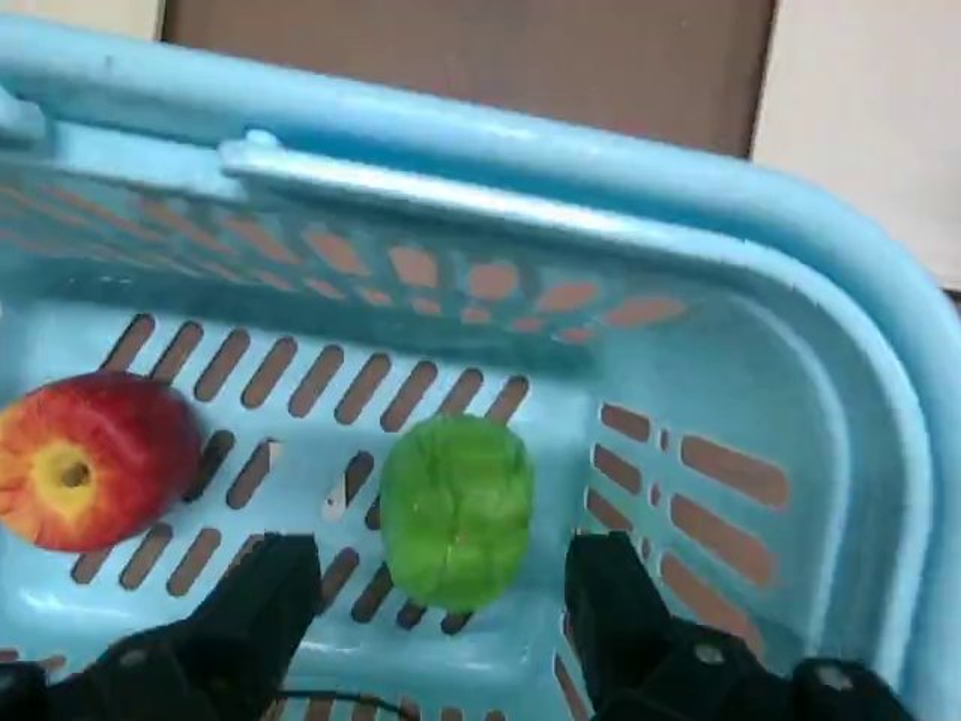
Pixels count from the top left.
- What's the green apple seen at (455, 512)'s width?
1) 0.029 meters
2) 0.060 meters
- 2) 0.060 meters
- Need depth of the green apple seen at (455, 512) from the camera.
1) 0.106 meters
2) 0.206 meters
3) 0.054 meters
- 2) 0.206 meters
